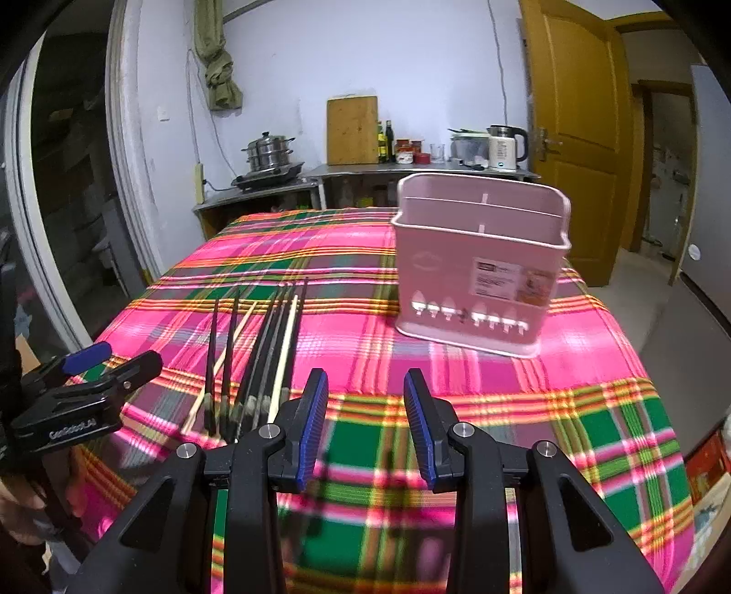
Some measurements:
<question>camera to pixel (319,483) distance pls</question>
<answer>152 millimeters</answer>
<question>Depth of pixel (244,378) from the viewer?</question>
<answer>233 millimeters</answer>
<question>which is nearer, pixel (208,156) or pixel (270,392)</question>
<answer>pixel (270,392)</answer>
<question>Okay, pixel (418,241) versus pixel (272,296): which one's closer to the camera?</question>
<answer>pixel (418,241)</answer>
<question>From where this photo was taken, how far away is pixel (307,405)?</question>
<answer>89 millimeters</answer>
<question>Using depth, how far is pixel (319,483) from pixel (208,156)?</question>
<answer>1764 millimeters</answer>
